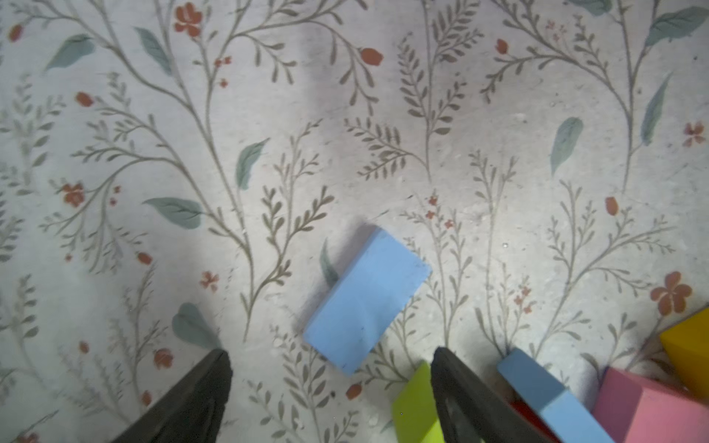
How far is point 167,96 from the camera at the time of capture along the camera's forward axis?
4.59 inches

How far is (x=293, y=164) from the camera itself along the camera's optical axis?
0.12 meters

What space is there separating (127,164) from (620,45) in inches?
8.84

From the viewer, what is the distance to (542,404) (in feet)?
0.31

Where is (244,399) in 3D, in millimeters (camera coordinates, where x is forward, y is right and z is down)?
(126, -47, 85)

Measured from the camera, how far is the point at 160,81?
0.382 feet

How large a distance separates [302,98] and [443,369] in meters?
0.12

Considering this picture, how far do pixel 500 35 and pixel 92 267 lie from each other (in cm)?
21.8

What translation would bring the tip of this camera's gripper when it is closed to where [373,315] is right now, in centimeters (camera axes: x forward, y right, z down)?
(1.1, 1.5, -1.2)

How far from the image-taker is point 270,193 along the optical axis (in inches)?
4.61

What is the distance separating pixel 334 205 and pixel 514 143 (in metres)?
0.08

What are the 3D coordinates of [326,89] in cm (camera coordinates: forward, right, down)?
(11.2, -0.5, -5.5)

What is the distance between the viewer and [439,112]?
11.0 centimetres

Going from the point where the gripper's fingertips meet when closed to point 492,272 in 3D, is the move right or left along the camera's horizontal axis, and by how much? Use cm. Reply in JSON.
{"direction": "right", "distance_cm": 7.1}

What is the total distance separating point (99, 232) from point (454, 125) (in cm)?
17.8

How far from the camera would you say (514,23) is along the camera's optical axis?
105 millimetres

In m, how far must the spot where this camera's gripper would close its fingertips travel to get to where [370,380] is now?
0.04

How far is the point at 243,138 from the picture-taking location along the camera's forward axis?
11.6 centimetres

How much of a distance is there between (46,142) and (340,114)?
14.6 cm

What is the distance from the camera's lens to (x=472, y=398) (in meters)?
0.07

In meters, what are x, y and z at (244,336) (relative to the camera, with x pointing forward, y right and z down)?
(0.123, -0.046, 0.054)

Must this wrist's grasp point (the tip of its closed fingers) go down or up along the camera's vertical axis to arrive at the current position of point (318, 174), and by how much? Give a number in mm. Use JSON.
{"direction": "up", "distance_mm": 70}
